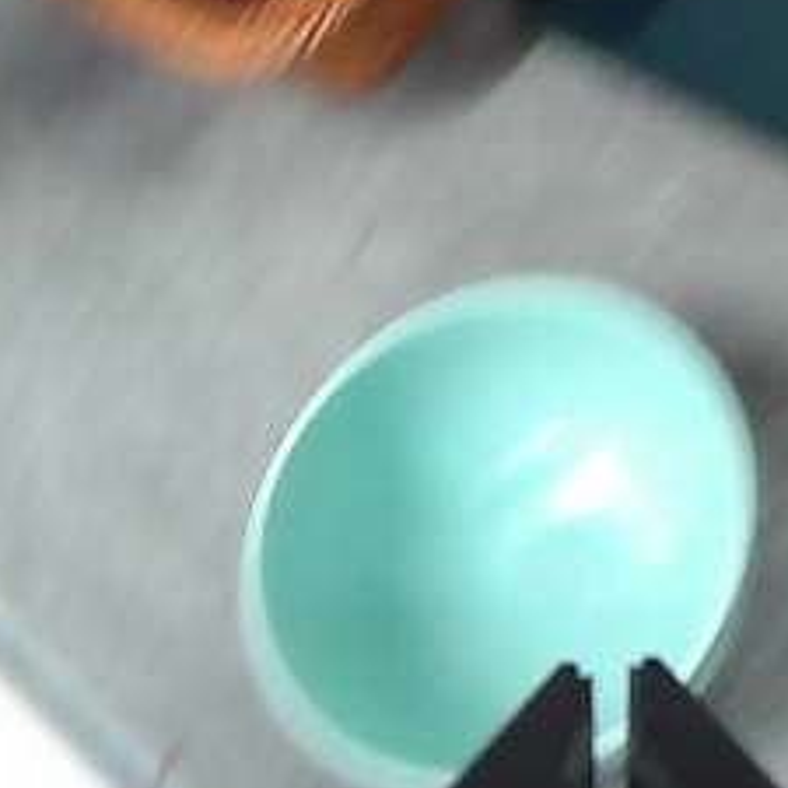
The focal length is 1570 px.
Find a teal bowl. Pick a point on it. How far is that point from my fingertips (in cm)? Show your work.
Where the fingertips would meet: at (614, 714), depth ≈ 12.3 cm
Teal bowl: at (509, 495), depth ≈ 41.0 cm
Ahead = object depth - fingertip depth = 41.0 - 12.3 = 28.7 cm
Right of the fingertips ≈ -2.5 cm
Down from the fingertips ≈ 1.2 cm
Distance = √(ahead² + right² + down²) = √(28.7² + (-2.5)² + 1.2²) = 28.8 cm
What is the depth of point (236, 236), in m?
0.488
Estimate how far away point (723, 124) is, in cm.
44.7
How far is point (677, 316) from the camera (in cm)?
42.5
